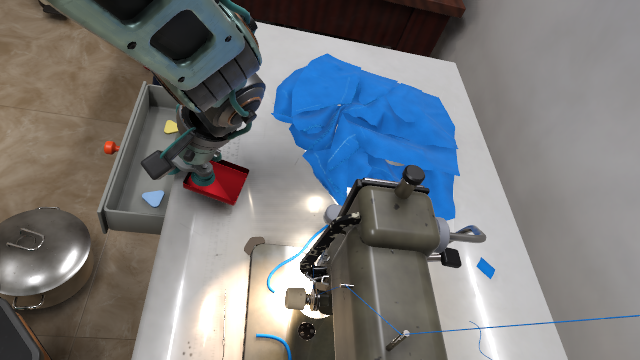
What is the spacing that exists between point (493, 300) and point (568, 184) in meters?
0.287

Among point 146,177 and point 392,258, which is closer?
point 392,258

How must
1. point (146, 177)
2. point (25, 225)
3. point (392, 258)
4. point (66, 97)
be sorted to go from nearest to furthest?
point (392, 258) → point (146, 177) → point (25, 225) → point (66, 97)

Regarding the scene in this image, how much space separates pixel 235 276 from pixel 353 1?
0.839 meters

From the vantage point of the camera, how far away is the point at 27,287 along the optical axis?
1.050 metres

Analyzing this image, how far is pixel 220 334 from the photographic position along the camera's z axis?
1.587ft

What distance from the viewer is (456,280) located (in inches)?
24.02

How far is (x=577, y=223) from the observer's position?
28.08 inches

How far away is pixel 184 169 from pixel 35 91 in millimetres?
1400

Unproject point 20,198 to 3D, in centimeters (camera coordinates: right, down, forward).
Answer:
(-94.0, 5.8, 132.0)

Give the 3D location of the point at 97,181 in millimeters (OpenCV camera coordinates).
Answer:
(-752, 5, 1423)

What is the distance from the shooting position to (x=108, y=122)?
1.587 meters

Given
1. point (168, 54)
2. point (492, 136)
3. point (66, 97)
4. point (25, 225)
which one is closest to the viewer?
point (168, 54)

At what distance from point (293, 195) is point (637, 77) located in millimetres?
552

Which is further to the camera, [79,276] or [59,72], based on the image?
[59,72]

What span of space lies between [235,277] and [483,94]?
79.3 cm

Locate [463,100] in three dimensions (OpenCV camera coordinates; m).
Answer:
(0.307, -0.170, 0.900)

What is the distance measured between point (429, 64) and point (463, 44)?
28.1 centimetres

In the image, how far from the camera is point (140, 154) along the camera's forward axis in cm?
72.9

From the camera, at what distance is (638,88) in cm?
63.6

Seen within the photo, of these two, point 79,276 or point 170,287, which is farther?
point 79,276

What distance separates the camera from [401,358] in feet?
0.955

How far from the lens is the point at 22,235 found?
3.644ft
